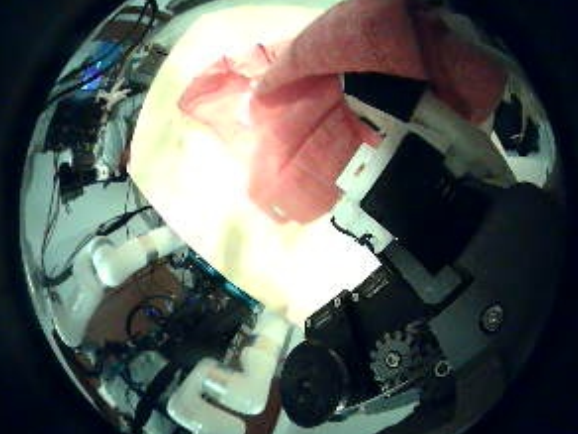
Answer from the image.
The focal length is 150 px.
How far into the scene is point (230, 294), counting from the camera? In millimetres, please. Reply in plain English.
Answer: In this image, the depth of point (230, 294) is roughly 482mm.
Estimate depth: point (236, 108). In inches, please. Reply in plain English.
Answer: The estimated depth of point (236, 108) from the camera is 9.6in.
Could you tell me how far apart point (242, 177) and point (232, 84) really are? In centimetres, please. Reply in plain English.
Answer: A straight line from point (242, 177) to point (232, 84) would be 20.5cm long.
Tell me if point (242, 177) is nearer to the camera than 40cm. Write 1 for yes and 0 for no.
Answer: 1
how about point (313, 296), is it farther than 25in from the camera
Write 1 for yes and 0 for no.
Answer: 0
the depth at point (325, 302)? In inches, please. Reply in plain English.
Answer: Point (325, 302) appears at a camera distance of 13.1in.
